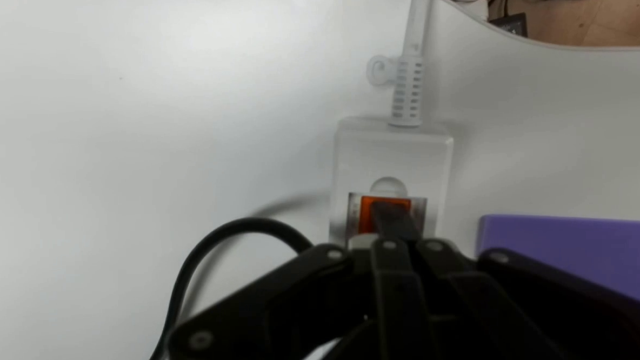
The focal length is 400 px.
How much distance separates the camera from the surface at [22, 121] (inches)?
8.8
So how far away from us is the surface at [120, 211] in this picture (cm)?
23.2
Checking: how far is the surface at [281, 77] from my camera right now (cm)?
19.9
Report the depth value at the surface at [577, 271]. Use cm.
20.8
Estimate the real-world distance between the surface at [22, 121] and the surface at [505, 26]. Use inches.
33.8
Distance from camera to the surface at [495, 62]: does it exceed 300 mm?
No.
